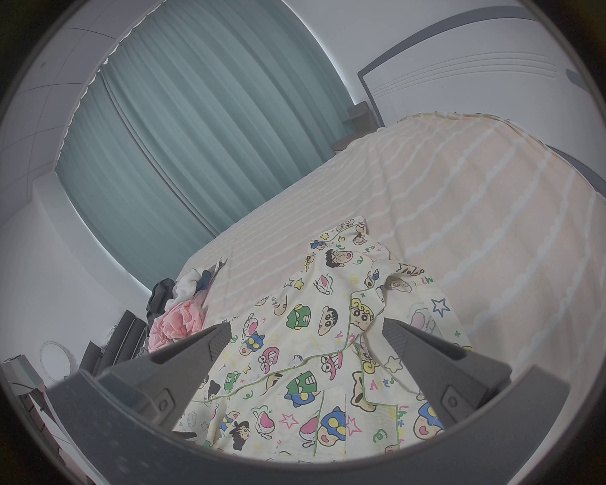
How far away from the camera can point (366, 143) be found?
60.9 centimetres

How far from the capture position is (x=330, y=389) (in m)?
0.162

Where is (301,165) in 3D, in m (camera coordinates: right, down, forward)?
(-0.008, -0.663, 1.329)

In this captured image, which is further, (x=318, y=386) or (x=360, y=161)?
(x=360, y=161)

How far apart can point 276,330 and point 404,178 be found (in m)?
0.471

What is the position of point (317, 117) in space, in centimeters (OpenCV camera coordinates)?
(12.1, -106.2, 117.9)

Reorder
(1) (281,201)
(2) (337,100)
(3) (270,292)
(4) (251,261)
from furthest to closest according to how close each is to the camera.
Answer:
(2) (337,100), (1) (281,201), (4) (251,261), (3) (270,292)

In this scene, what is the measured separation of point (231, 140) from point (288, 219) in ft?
3.310

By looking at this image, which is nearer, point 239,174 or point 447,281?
point 447,281

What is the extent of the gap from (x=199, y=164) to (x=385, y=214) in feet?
4.874

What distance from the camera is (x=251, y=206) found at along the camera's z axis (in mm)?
1456

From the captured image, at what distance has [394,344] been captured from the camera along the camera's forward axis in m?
0.078

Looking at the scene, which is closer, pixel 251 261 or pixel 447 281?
pixel 447 281

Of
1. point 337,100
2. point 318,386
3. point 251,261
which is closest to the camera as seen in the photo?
point 318,386

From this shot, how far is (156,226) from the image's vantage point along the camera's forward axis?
54.66 inches

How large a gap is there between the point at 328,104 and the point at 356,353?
162.1 cm

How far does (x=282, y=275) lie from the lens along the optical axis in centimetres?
42.2

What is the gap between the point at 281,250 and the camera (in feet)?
1.693

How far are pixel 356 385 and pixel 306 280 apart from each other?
0.213 m

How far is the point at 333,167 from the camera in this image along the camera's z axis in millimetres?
836

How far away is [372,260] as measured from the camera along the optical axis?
0.276 meters

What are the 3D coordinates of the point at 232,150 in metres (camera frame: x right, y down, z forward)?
(-0.576, -0.757, 1.171)

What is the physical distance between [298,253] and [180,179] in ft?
4.752
